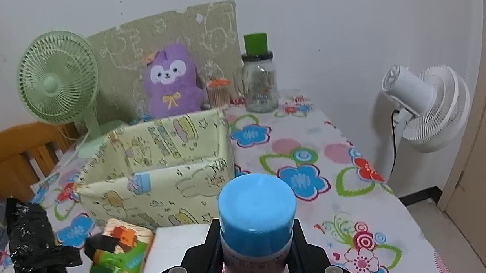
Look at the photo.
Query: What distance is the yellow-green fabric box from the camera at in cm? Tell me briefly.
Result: Estimated at 24 centimetres.
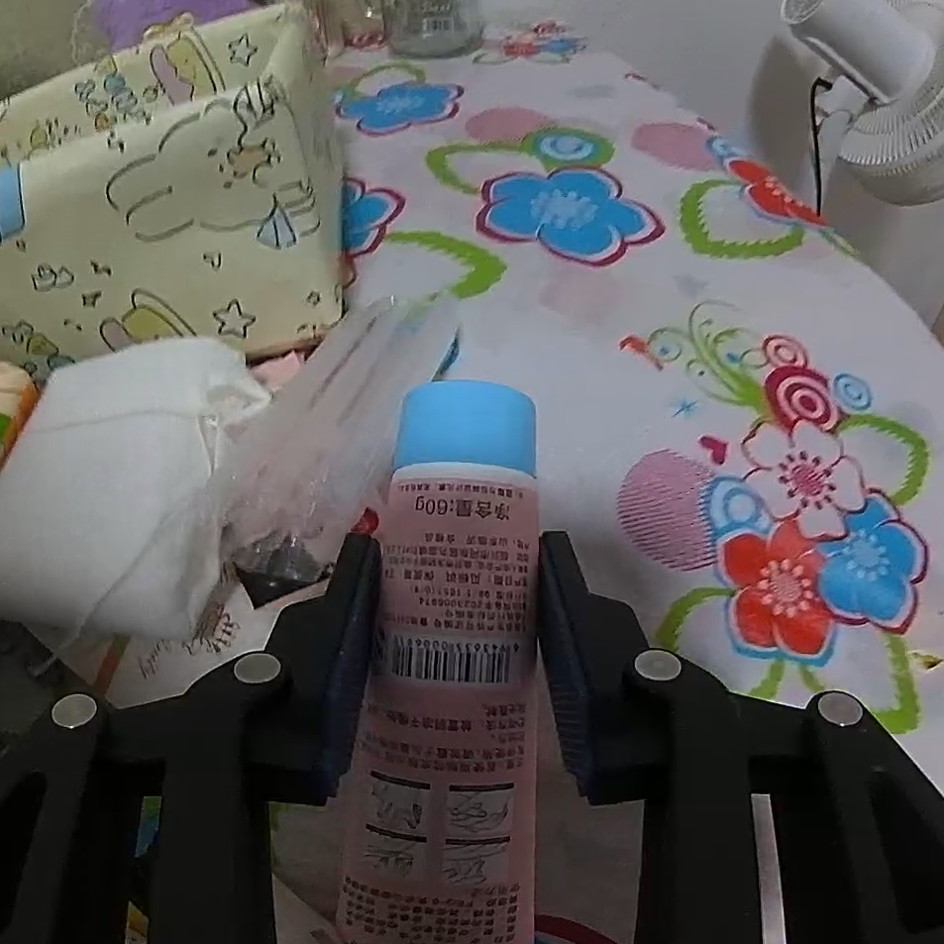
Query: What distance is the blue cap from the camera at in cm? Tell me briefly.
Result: Estimated at 11 centimetres.
